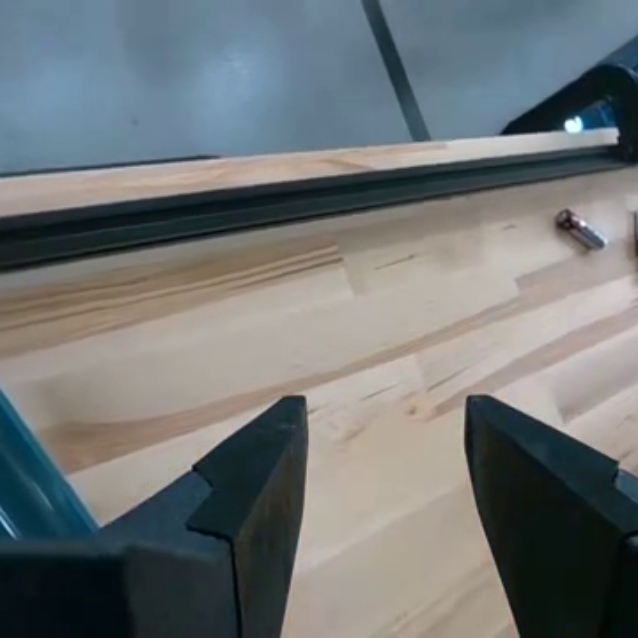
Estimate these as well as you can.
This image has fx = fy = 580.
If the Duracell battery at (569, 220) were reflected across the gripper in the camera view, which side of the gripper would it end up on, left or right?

left

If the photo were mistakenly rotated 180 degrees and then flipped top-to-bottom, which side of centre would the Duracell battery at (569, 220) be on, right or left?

left

